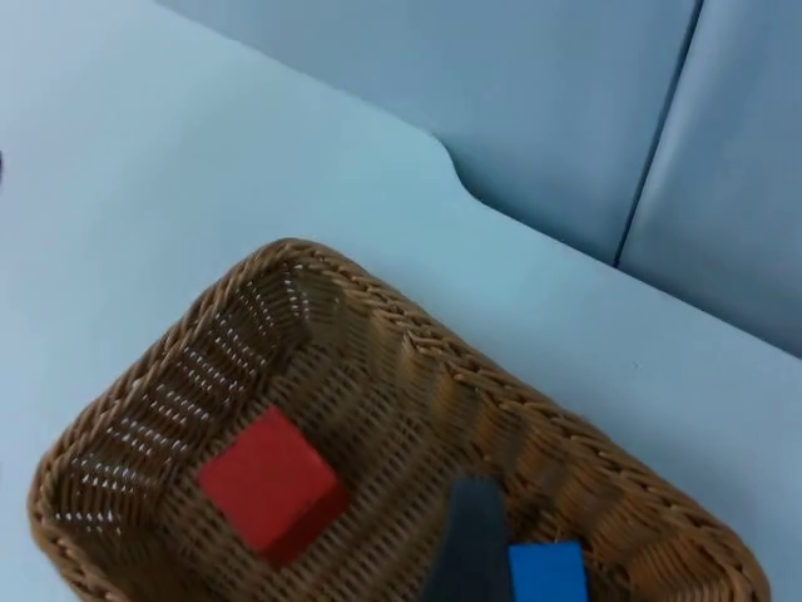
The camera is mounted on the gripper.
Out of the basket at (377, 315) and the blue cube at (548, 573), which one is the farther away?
The basket is the more distant one.

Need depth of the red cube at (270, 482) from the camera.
Roughly 34.8 cm from the viewpoint.

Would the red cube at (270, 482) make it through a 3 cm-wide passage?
no

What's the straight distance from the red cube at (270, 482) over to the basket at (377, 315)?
Straight line: 9.6 cm.

